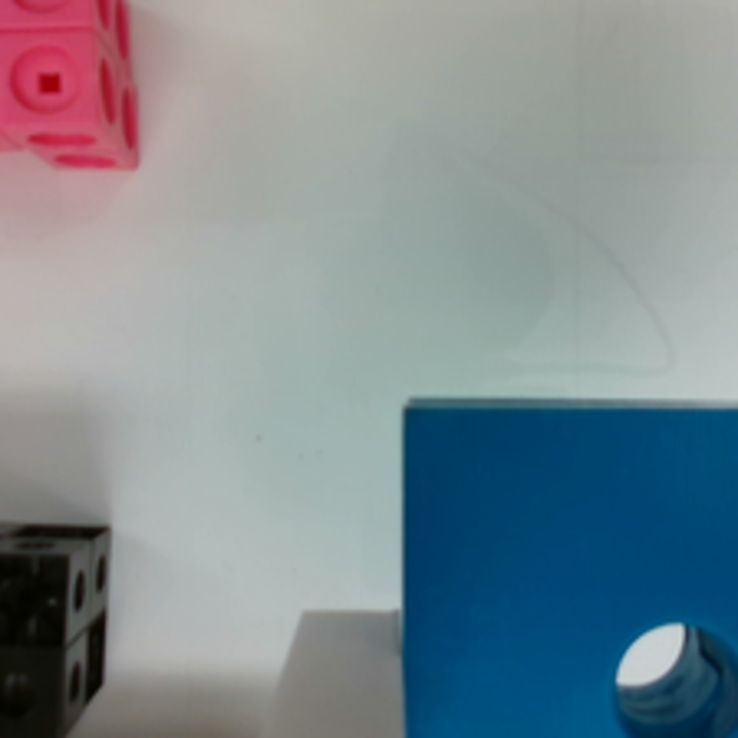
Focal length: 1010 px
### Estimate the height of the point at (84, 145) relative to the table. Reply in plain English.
It's 2.7 centimetres up.

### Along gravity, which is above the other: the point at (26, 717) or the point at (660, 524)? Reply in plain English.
It's the point at (660, 524).

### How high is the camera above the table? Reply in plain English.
The camera is at 24.6 centimetres.

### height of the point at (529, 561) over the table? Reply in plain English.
Its height is 14.6 centimetres.

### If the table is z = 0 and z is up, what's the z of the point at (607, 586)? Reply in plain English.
It's 14.6 centimetres up.

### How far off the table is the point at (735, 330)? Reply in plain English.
Its height is 0.0 centimetres.

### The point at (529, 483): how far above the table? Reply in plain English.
It's 14.6 centimetres up.

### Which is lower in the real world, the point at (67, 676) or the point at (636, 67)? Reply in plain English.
It's the point at (636, 67).

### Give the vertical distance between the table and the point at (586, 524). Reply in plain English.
Its height is 14.6 centimetres.

